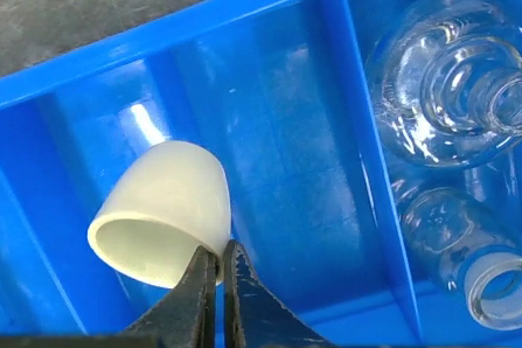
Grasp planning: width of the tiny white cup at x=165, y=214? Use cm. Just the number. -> 4.0
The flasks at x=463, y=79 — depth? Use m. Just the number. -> 0.173
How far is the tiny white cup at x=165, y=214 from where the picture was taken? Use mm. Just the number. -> 131
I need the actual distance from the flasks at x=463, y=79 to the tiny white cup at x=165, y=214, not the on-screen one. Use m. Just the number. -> 0.126
